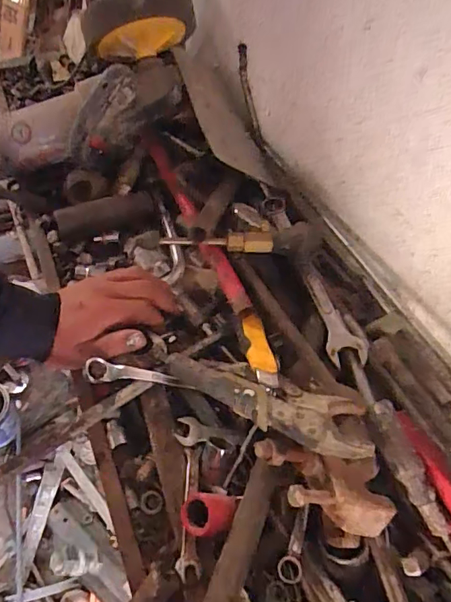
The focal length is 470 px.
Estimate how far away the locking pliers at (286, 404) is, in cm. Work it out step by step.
Opposite edges: (167, 372), (370, 438)
Physical size across the line of sight ≈ 19.6 cm
Size in the image = √((370 - 167)² + (438 - 372)²) = 213 px
Distance from the camera = focal length · physical size / size in the image = 470 · 19.6 / 213 = 43.2 cm
